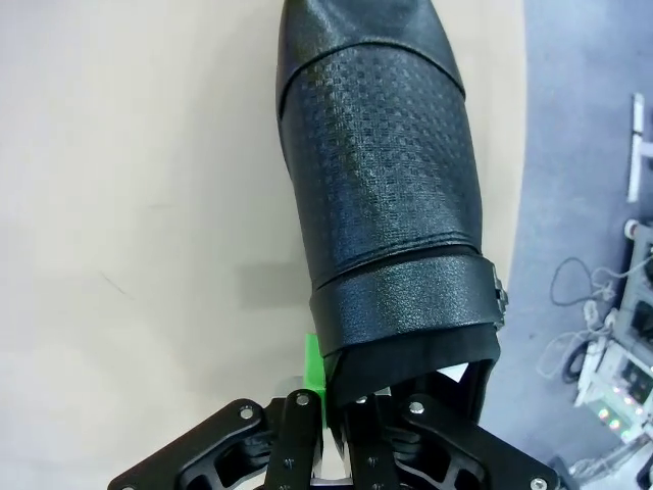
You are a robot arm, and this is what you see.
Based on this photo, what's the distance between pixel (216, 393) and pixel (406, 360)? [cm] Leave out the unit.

18

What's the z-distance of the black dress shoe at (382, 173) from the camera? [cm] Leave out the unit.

10

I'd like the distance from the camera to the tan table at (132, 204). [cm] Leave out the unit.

18

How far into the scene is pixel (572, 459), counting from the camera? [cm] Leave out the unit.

207

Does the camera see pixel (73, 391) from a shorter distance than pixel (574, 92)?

yes

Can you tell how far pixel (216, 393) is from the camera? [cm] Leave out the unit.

23

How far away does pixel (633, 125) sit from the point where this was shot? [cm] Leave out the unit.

121

